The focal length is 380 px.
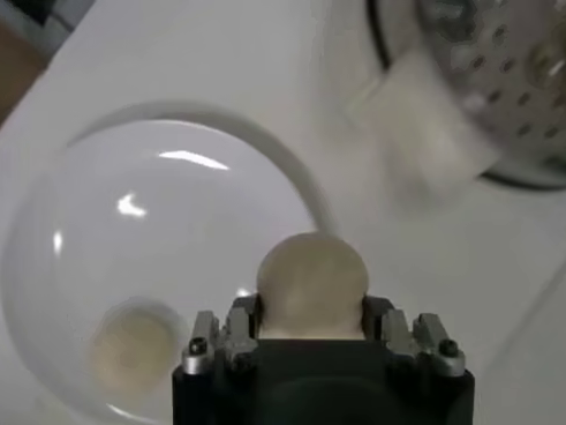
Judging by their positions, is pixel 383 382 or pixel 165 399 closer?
pixel 383 382

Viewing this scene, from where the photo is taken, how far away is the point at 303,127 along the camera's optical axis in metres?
0.406

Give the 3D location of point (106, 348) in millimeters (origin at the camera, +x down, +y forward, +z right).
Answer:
(132, 369, -172)

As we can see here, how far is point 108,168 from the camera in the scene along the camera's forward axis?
0.378 m

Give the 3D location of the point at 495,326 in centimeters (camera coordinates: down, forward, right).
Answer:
(13.9, 45.3, 26.0)

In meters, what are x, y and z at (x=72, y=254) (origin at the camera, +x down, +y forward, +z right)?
(0.043, 0.388, -0.215)

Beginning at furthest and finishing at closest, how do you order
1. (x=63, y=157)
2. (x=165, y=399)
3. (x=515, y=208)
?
(x=515, y=208), (x=165, y=399), (x=63, y=157)

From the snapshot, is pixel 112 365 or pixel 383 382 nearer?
pixel 383 382

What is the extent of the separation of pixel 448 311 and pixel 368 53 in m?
0.311

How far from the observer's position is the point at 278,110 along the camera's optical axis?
401 mm

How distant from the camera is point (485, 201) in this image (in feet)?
1.433

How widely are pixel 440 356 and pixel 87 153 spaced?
354 mm

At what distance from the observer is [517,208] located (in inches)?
17.38

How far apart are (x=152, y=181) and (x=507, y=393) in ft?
1.611

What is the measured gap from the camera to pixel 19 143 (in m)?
0.376

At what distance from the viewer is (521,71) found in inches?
11.00

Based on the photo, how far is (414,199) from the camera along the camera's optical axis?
0.427 m

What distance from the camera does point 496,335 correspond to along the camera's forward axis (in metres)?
0.454

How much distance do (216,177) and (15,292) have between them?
0.227 metres

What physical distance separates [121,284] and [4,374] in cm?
15.3

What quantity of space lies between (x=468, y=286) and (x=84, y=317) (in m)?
0.432

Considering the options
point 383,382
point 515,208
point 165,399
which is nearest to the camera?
point 383,382

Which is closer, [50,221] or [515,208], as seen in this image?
[50,221]
